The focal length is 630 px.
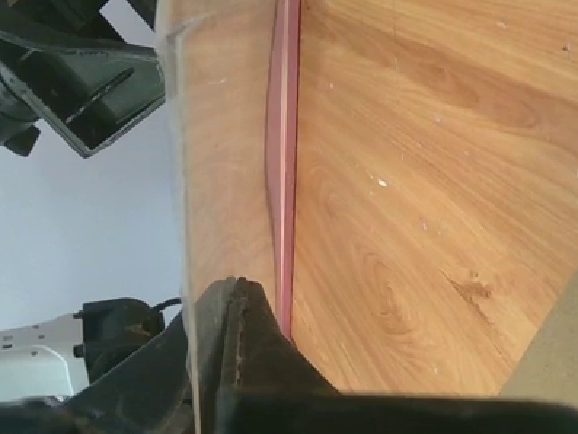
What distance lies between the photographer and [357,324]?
1.021 ft

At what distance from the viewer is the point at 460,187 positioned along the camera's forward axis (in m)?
0.208

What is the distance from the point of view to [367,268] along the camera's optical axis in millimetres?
293

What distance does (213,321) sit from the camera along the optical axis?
112 mm

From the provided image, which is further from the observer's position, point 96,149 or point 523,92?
point 96,149

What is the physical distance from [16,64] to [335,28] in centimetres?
16.4

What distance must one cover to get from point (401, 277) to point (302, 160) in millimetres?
135

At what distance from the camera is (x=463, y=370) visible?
21.6 cm

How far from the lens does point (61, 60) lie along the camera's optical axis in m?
0.322

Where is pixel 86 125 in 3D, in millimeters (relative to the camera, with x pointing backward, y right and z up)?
(-337, -111, 50)

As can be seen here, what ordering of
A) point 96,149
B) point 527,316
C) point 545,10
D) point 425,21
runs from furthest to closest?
point 96,149 → point 425,21 → point 527,316 → point 545,10

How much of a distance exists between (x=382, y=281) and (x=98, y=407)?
0.214 metres

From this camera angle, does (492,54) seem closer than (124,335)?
Yes

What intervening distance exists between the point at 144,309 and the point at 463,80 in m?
0.453

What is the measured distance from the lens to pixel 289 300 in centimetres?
40.9

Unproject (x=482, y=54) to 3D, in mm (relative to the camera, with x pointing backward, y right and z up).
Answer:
(-189, 57, 48)

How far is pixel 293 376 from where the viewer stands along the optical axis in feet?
0.286
